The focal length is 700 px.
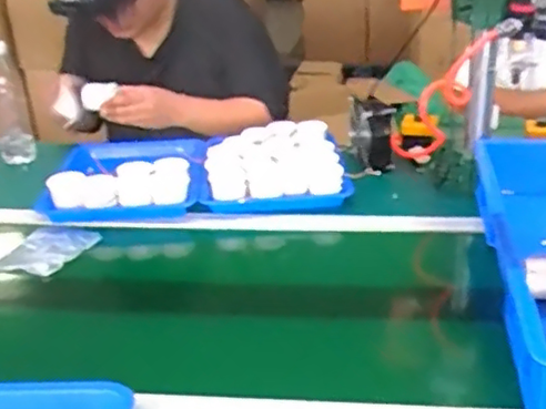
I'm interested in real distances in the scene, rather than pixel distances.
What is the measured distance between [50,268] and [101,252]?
102 millimetres

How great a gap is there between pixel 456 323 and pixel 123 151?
2.267ft

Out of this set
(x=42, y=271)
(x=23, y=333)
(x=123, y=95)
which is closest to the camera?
(x=42, y=271)

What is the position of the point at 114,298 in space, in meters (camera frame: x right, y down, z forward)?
(-0.237, 0.143, 1.065)

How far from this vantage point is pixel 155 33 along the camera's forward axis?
4.893 feet

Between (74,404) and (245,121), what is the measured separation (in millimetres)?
919

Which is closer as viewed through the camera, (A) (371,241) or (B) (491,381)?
(A) (371,241)

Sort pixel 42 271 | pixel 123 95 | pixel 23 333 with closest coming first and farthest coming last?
1. pixel 42 271
2. pixel 23 333
3. pixel 123 95

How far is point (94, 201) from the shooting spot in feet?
3.84

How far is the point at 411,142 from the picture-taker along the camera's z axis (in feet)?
4.40

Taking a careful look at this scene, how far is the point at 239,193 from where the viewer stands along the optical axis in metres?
1.12

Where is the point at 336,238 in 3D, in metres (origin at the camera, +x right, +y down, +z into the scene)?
(0.101, 0.055, 1.106)

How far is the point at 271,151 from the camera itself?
1.20 metres

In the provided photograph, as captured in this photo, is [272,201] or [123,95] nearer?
[272,201]

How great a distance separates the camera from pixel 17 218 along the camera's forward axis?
46.57 inches

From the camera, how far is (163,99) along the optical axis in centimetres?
135.4

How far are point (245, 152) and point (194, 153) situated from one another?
10.0cm

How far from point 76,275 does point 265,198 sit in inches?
12.03

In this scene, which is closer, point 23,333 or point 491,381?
point 23,333

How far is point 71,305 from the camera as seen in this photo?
1066 mm

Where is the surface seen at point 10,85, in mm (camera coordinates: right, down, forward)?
(-463, -208, 1288)

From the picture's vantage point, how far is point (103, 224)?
1.09 m

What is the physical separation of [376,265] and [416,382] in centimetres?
30.3
